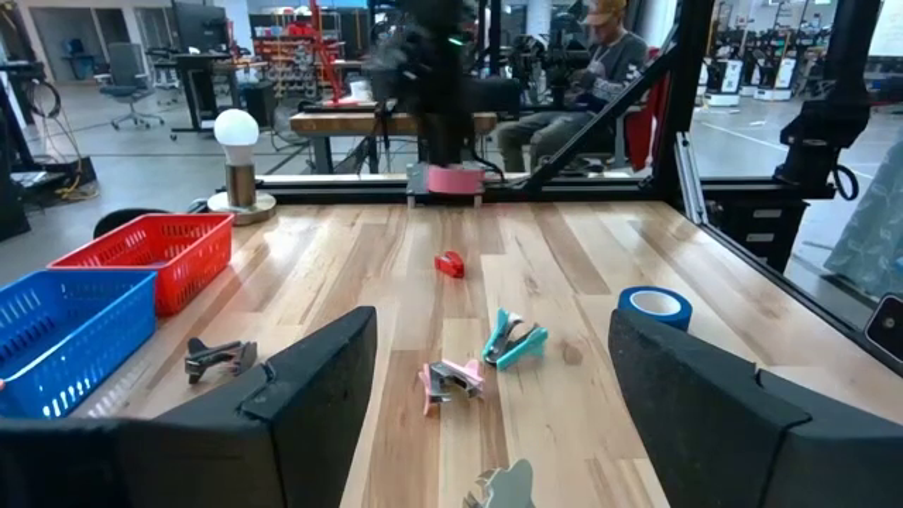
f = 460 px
- if the hand moves 38 centimeters straight ahead, does it still fall short of the pink staple remover at (x=440, y=373)
= no
- Measure the sideways offset of the pink staple remover at (x=440, y=373) from the jaws. In cm, please. Roughly is fine. Positive means right.
= -2
- How far is the teal staple remover at (x=502, y=352) from the end effector fingertips, in cm? Roughly is fine.
= 28
